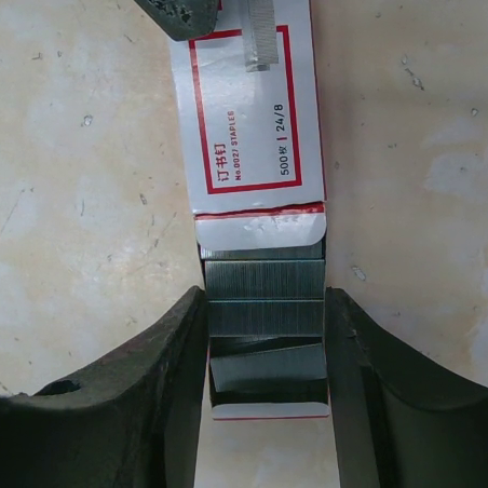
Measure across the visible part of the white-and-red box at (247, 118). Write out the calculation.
Real size: about 6.7 cm
Opposite edges: (238, 1), (257, 247)
Size in pixels = sqrt((257 - 238)^2 + (247 - 1)^2) = 247 px
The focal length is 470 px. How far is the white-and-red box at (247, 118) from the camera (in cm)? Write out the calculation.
Distance from the camera = focal length * real size / size in pixels = 470 * 6.7 / 247 = 12.7 cm
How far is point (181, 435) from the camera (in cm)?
9.1
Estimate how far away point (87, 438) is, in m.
0.048
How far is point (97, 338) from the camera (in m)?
0.157
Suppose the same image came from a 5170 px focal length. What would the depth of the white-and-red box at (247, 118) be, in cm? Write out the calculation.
Distance from the camera = focal length * real size / size in pixels = 5170 * 6.7 / 247 = 140.2 cm
